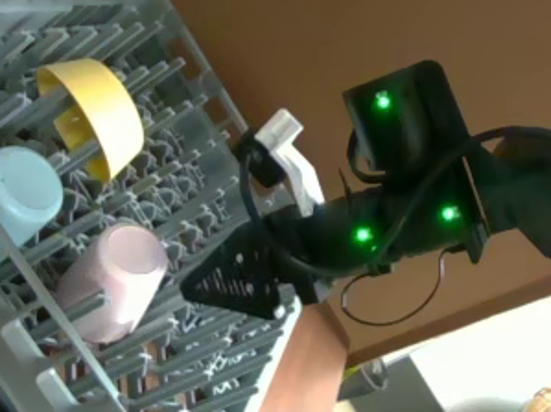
From the camera's viewpoint, is the spot at <461, 13> closer in than the spot at <457, 343>?
(A) No
(B) Yes
(B) Yes
From the camera's viewpoint, is the spot at <533, 19> closer in than the spot at <17, 390>?
(A) Yes
(B) No
(B) No
From the camera's viewpoint, is the spot at <386, 302> closer in than the spot at <222, 113>?
(A) Yes
(B) No
(B) No
So how far away from us is the spot at <257, 92> in this picture?
(A) 0.155 meters
(B) 0.933 meters
(C) 0.512 meters
(D) 0.281 meters
(B) 0.933 meters
How far do you reckon the spot at <17, 390> is from the spot at <222, 113>?
(A) 1.089 meters
(B) 0.234 meters
(C) 0.505 meters
(C) 0.505 meters
Please compute the straight-line distance between the spot at <457, 343> and the spot at <533, 19>.
(A) 1.030 meters
(B) 1.829 meters
(B) 1.829 meters
